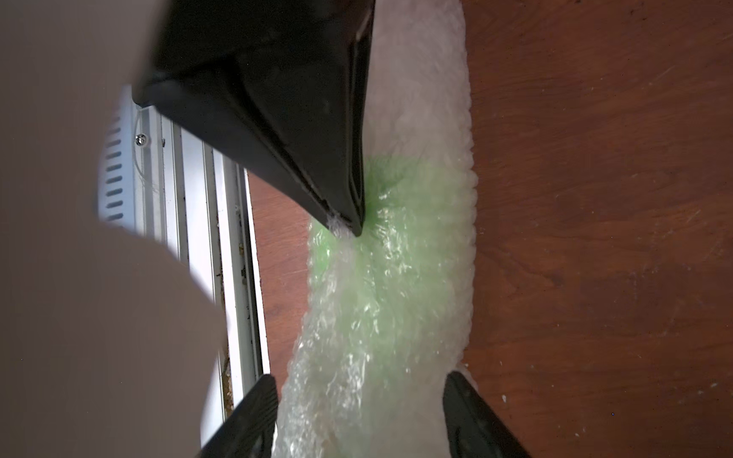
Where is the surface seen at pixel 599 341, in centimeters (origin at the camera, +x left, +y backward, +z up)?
(-13.6, -16.9, -6.2)

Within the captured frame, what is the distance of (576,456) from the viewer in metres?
0.166

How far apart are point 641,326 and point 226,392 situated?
274 millimetres

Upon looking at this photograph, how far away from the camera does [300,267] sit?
8.26 inches

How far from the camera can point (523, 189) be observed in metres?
0.184

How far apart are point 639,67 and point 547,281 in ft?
0.445

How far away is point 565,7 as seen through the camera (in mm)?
189

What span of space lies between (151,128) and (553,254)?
12.86 inches

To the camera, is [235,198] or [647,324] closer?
[647,324]

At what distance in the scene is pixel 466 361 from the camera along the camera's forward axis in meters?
0.181

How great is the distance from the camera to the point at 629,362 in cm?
16.5

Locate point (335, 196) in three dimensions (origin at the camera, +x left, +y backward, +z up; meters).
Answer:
(0.012, -0.105, 0.011)

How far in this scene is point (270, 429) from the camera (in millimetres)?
83

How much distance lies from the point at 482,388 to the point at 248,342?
0.540ft

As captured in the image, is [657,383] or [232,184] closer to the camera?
[657,383]

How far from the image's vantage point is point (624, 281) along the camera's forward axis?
169mm

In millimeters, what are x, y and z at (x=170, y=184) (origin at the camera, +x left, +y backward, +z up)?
(167, -240, 35)

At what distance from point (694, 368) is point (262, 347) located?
0.862 ft

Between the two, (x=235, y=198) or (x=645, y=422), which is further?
(x=235, y=198)

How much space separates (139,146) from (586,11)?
356 millimetres

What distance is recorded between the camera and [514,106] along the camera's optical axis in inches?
7.47
